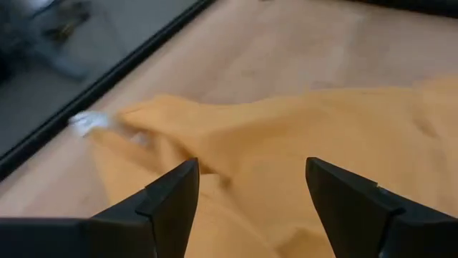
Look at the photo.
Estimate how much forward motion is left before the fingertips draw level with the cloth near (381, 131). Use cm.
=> Still 21.2 centimeters.
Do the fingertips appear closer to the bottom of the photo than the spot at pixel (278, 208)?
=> No.
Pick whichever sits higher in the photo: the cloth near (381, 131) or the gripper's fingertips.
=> The cloth near (381, 131) is higher in the photo.
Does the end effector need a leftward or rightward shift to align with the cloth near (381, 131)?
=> The cloth near (381, 131)? right.
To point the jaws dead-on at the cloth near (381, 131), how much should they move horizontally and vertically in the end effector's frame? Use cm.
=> The gripper should go 20.3 centimeters to the right and 5.7 centimeters down.
